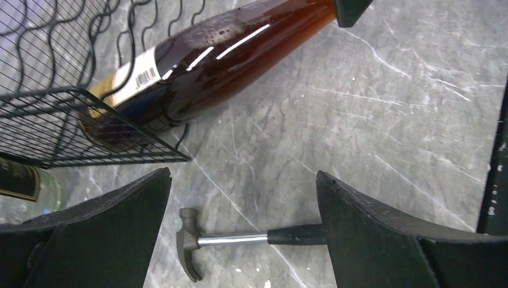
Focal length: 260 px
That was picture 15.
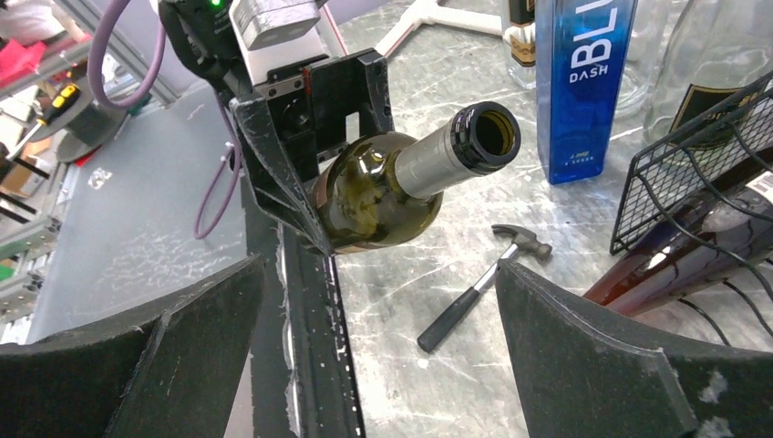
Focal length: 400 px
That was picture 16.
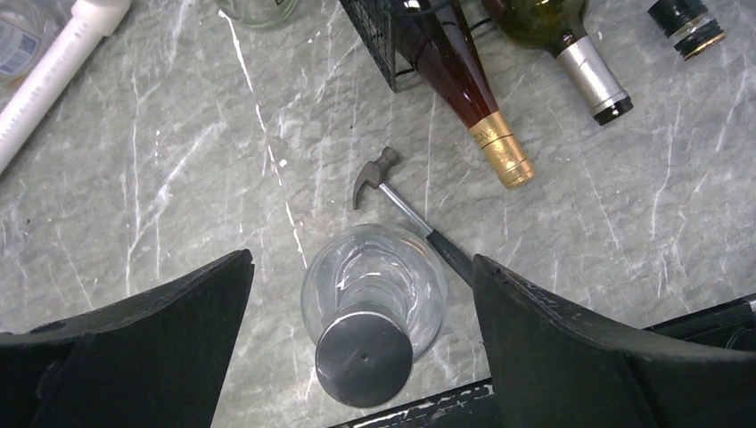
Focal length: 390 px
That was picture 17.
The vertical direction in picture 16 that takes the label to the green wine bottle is down.
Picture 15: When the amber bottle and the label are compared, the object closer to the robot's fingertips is the amber bottle.
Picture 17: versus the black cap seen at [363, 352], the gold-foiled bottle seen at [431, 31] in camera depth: farther
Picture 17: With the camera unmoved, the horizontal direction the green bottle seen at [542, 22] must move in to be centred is left.
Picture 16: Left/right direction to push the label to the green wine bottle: left.
